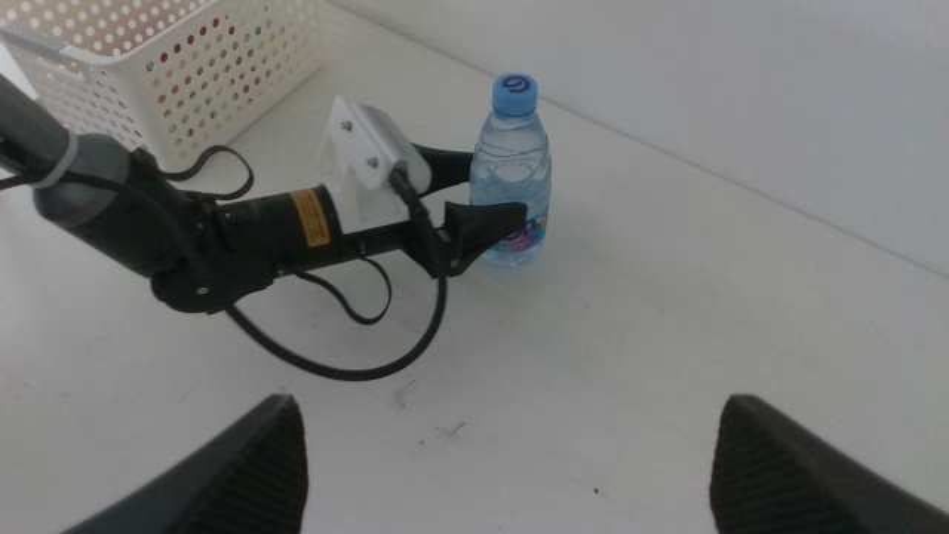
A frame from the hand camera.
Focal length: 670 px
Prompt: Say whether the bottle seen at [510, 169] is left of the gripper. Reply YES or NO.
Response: NO.

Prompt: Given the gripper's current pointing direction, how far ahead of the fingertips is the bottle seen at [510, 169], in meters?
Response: About 0.377 m.

